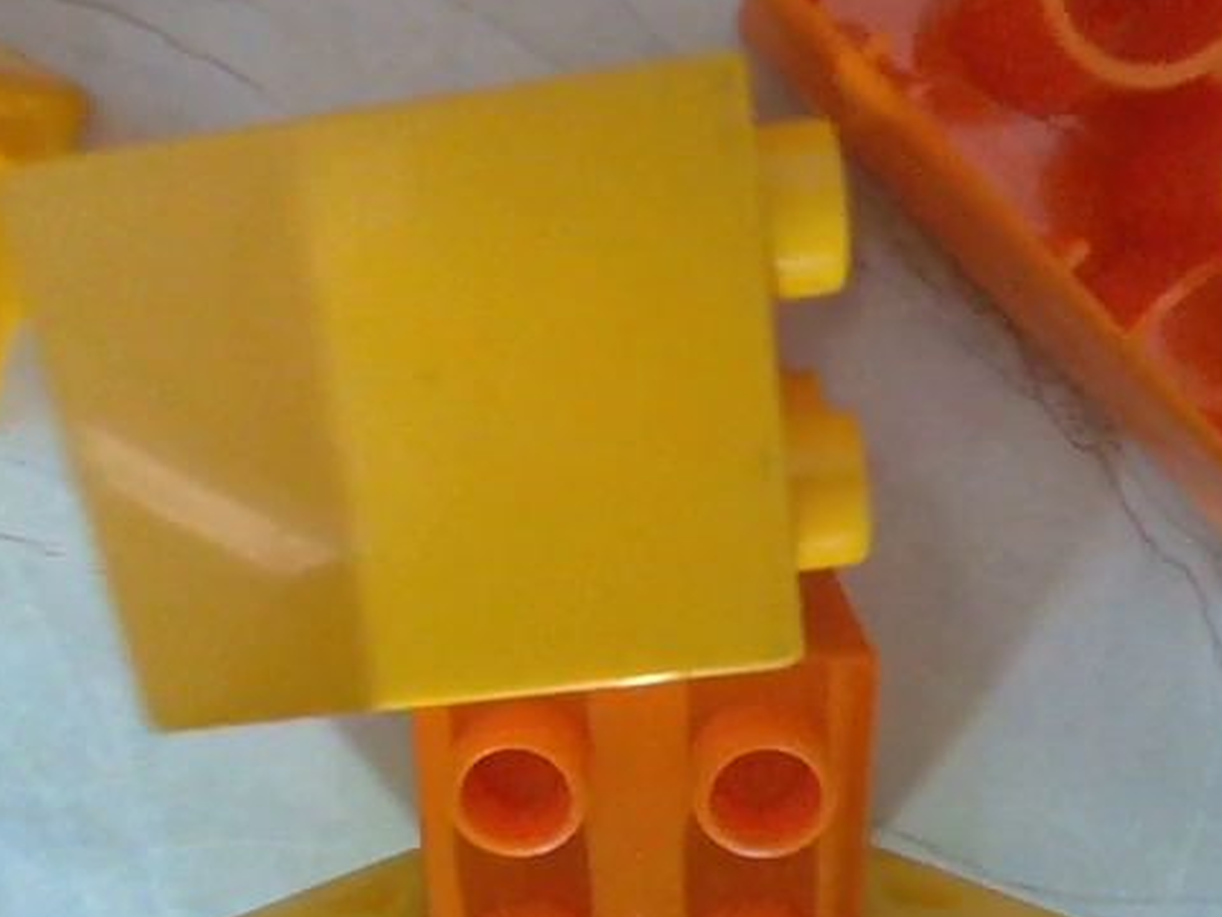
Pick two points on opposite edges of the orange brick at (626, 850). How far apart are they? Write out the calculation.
Real size ≈ 3.1 cm
Opposite edges: (423, 850), (864, 850)
Apparent size = 864 − 423 = 441 px
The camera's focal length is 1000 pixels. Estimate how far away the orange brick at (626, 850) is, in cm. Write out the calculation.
Depth = focal length × real size / apparent size = 1000 × 3.1 / 441 = 7.0 cm
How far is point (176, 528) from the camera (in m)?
0.054
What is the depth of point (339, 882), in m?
0.082
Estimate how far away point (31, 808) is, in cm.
9.7
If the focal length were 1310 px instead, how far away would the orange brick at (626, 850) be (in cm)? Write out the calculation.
Depth = focal length × real size / apparent size = 1310 × 3.1 / 441 = 9.2 cm
